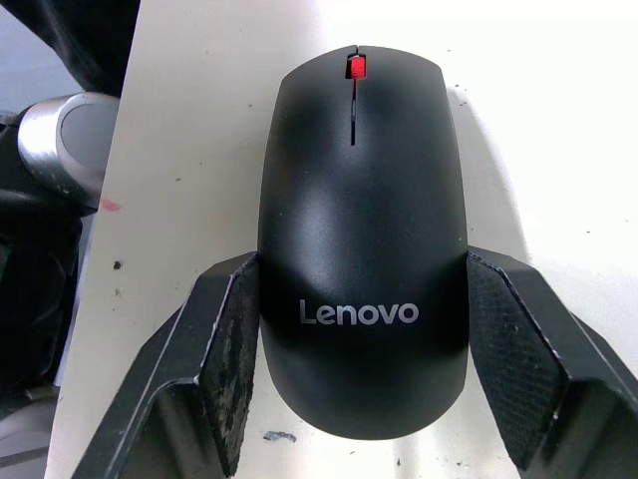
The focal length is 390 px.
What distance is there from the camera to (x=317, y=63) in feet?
0.369

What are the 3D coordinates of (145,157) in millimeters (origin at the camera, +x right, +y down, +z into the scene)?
(-64, -30, 146)

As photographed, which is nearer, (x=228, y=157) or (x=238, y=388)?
(x=238, y=388)

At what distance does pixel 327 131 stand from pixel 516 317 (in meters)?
0.061

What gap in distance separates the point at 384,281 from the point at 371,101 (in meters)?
0.048

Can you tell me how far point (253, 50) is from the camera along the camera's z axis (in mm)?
150

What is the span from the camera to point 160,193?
0.458 feet

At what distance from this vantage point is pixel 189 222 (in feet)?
0.439

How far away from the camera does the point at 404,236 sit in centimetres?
8.6

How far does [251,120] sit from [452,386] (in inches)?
4.20

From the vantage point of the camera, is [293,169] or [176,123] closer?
[293,169]

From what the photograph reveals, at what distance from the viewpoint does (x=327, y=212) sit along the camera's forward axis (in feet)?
0.292

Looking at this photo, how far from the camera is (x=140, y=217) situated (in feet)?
0.454

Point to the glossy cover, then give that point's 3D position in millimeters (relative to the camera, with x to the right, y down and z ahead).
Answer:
(362,249), at (10, 3, 84)

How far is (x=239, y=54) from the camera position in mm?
151

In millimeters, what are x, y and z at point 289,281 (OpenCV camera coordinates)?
(-6, 10, 88)

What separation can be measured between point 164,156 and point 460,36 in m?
0.113
